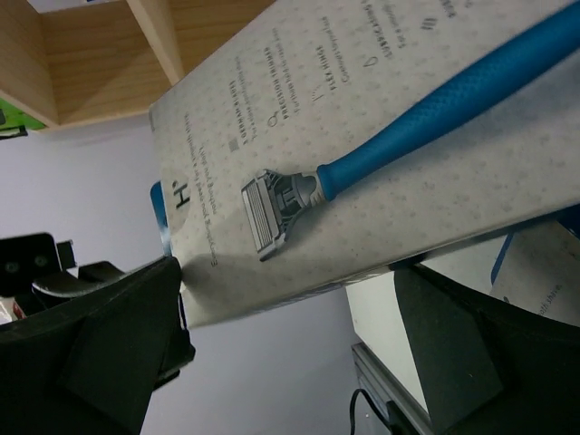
What's the depth of pixel <172, 420> in this frame? Tell me briefly. The camera sees pixel <172, 420> at a depth of 65.4 cm.
How far away from the viewer does pixel <342, 343> sit? Tell me briefly. Measured from the camera, pixel <342, 343> is 69.3 cm away.
Measured from the camera, is pixel <145, 151> farther than pixel <75, 282>? Yes.
Say the depth of pixel <363, 350>. Tell me briefly. The z-distance from the camera to pixel <363, 350> is 62.1 cm.
